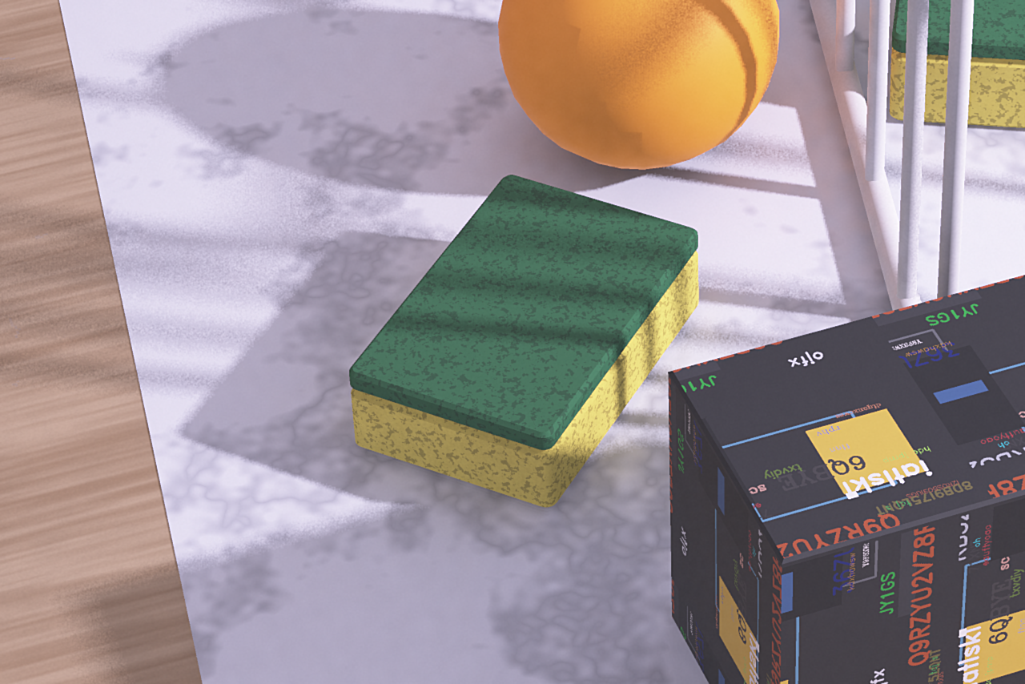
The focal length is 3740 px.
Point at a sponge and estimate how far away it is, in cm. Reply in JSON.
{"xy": [525, 339], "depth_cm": 92.9}
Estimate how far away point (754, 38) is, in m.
0.985
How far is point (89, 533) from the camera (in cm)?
92.1
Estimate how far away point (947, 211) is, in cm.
87.9
